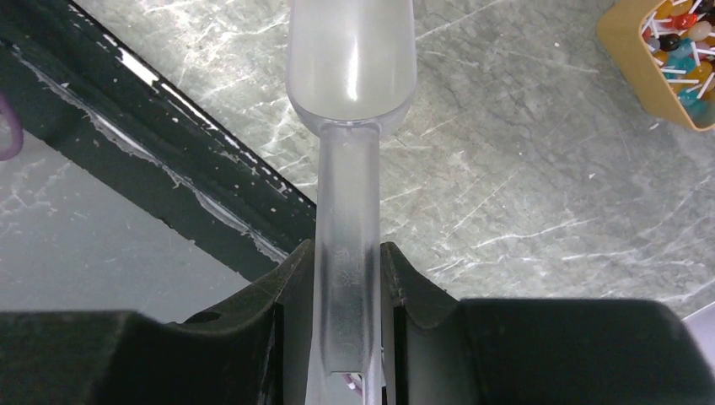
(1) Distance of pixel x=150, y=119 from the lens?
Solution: It's about 0.318 m away.
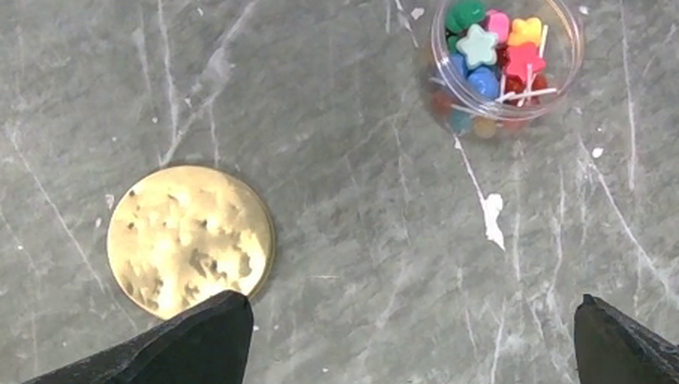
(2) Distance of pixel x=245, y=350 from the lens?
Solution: It's about 0.150 m away.
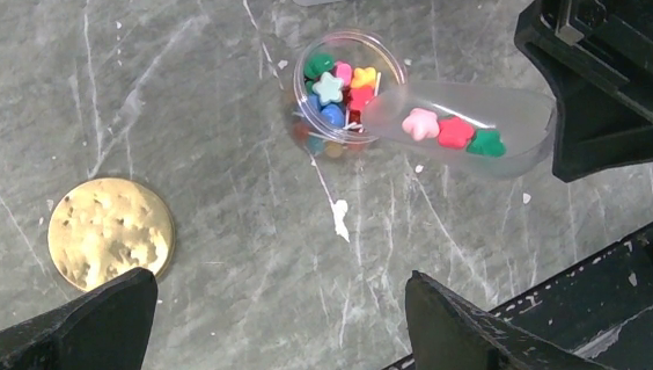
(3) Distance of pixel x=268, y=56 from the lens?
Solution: It's about 0.409 m away.
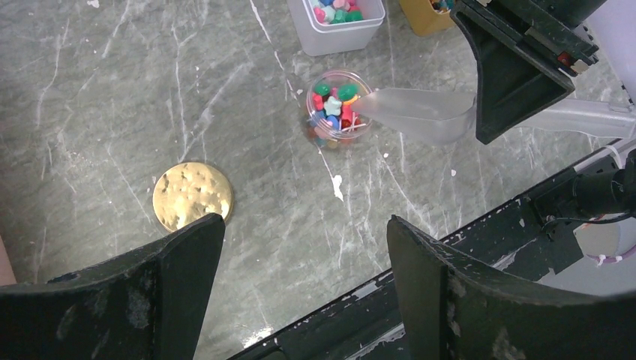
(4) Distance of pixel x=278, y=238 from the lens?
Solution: It's about 0.381 m away.
